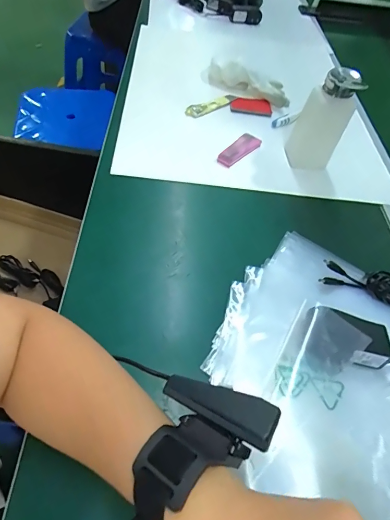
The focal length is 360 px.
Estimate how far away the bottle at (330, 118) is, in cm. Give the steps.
Edges: (350, 68), (297, 168)
Actual size ≈ 15.7 cm
Apparent size = √((350 − 297)² + (168 − 68)²) = 113 px
Depth = focal length × actual size / apparent size = 360 × 15.7 / 113 = 50.0 cm
